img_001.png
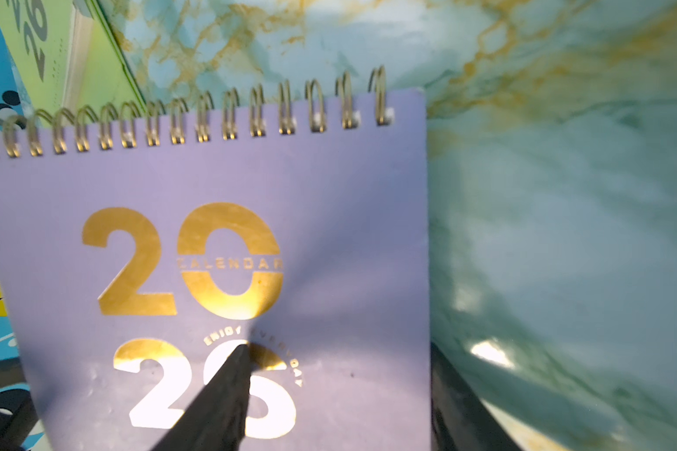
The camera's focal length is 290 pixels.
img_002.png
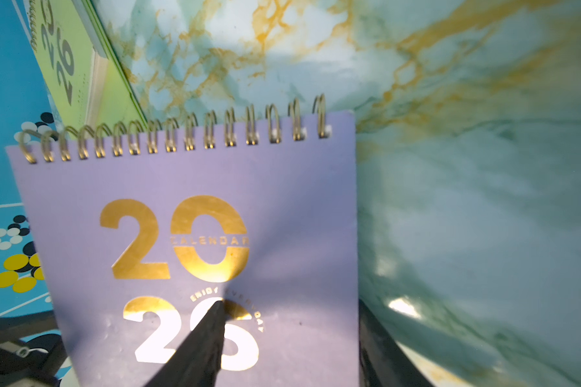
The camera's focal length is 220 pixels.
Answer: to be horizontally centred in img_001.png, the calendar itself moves right.
